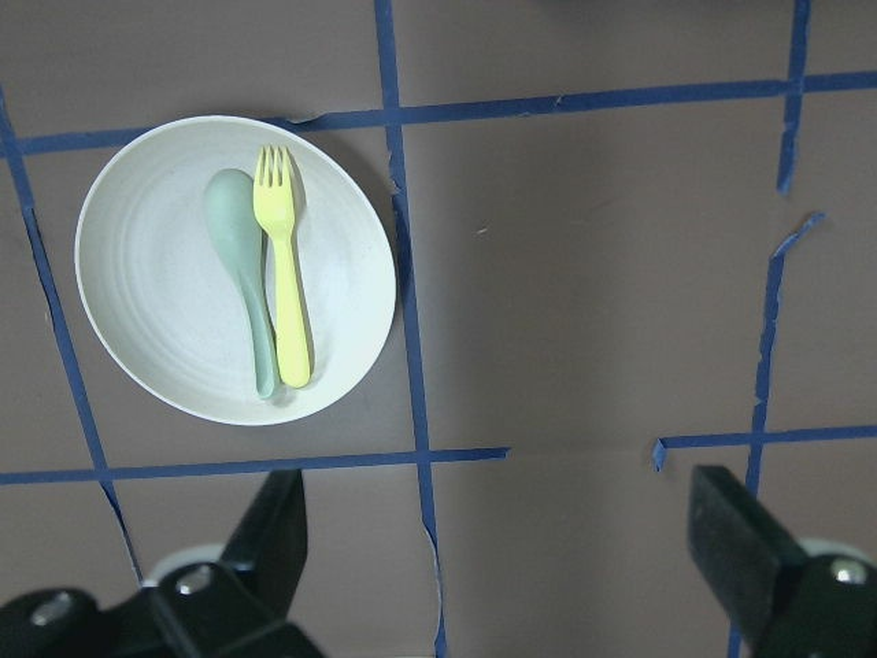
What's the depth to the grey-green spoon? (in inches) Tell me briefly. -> Relative to the camera, the grey-green spoon sits at a depth of 15.6 inches.
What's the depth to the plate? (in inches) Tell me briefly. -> Relative to the camera, the plate sits at a depth of 16.7 inches.
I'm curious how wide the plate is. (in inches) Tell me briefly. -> The width across the plate works out to 7.8 inches.
